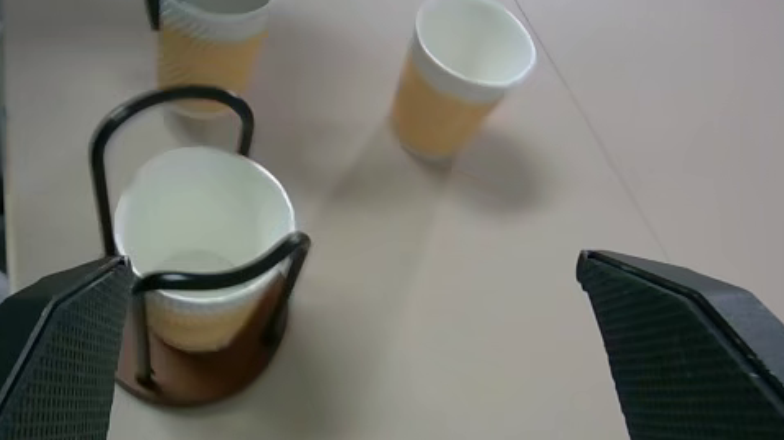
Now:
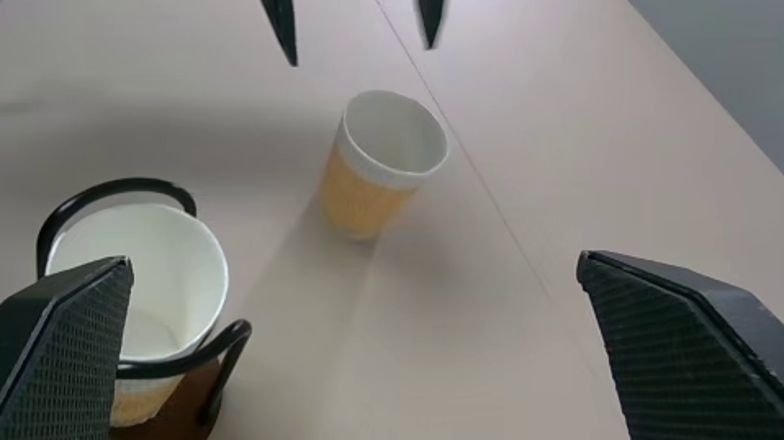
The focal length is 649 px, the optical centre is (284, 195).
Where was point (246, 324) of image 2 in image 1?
[306, 239]
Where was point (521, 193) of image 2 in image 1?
[619, 104]
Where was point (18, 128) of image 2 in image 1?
[81, 50]
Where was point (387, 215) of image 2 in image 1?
[464, 128]
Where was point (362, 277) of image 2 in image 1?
[438, 195]
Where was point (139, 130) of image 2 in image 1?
hidden
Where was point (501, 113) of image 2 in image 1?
[598, 17]
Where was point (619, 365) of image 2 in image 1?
on the gripper
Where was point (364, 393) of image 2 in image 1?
[438, 315]
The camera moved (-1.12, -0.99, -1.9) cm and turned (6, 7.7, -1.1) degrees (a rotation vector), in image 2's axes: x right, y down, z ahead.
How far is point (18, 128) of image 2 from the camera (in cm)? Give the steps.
In image 1: (81, 50)
Lens distortion: small
Corrected for the turn = (81, 50) rotated by (-6, -7.7, 1.1) degrees = (-12, 110)
Parallax in x = -12 - 18 = -30 px
Pixels from centre = -12 - 284 = -296 px
Depth = (focal length * move right - pixels from centre * move ahead) / parallax = (649 * (-1.12) - (-296) * (-1.9)) / (-30) = (-726.88 - 562.4) / (-30) = -1289.28 / (-30) = 43.0 cm
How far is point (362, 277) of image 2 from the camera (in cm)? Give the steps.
In image 1: (438, 195)
Lens distortion: small
Corrected for the turn = (438, 195) rotated by (-6, -7.7, 1.1) degrees = (348, 265)
Parallax in x = 348 - 362 = -14 px
Pixels from centre = 348 - 284 = 64 px
Depth = (focal length * move right - pixels from centre * move ahead) / parallax = (649 * (-1.12) - 64 * (-1.9)) / (-14) = (-726.88 - (-121.6)) / (-14) = -605.28 / (-14) = 43.2 cm
